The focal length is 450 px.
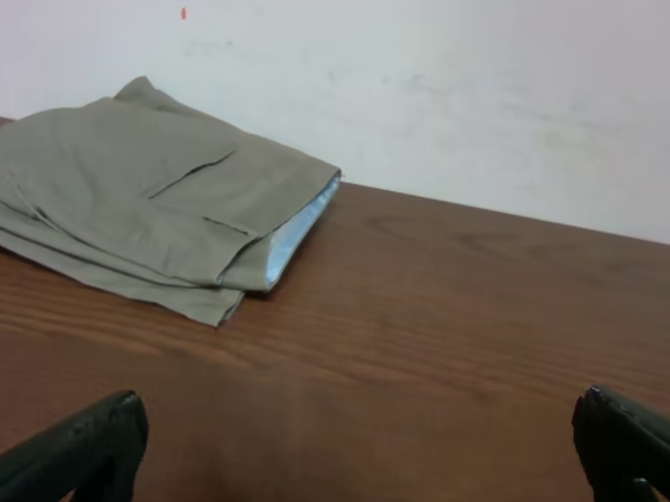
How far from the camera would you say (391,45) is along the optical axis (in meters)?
0.515

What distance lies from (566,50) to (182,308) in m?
0.497

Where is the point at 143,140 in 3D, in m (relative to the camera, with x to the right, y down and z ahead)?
(-0.188, -0.109, 0.456)

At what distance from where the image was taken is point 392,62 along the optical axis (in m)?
0.523

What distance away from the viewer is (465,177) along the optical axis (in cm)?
59.1

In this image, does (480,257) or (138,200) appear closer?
(138,200)

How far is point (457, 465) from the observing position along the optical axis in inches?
10.82

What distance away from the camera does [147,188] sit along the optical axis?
0.408 metres

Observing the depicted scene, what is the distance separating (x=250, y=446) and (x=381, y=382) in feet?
0.335

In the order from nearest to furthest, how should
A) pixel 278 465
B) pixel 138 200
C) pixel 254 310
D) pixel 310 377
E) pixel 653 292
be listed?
1. pixel 278 465
2. pixel 310 377
3. pixel 254 310
4. pixel 138 200
5. pixel 653 292

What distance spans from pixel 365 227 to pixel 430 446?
27.2 cm

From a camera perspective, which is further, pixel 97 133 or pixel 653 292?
pixel 653 292

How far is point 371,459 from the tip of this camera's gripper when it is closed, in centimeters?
19.8

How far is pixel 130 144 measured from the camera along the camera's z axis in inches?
17.79

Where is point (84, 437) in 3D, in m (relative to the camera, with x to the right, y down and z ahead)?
(-0.041, 0.031, 0.076)

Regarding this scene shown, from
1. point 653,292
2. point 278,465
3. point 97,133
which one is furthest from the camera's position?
point 653,292

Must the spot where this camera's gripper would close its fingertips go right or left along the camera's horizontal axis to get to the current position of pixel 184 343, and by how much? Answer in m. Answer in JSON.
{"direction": "left", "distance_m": 0.110}

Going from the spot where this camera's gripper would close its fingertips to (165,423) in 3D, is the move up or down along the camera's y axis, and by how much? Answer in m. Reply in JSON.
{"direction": "down", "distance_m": 0.067}

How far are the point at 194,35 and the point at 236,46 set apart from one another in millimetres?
48

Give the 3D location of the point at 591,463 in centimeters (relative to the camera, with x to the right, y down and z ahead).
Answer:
(5.1, 4.2, 8.6)

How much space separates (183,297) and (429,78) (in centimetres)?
37.7

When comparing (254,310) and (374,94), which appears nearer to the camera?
(254,310)

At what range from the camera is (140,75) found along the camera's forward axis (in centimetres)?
52.4

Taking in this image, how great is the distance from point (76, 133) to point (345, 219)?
0.931 ft

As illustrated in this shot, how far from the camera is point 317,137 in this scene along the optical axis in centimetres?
57.4

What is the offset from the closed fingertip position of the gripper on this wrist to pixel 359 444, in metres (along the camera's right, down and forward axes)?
(0.011, 0.085, 0.182)

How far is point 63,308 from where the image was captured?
0.333 m
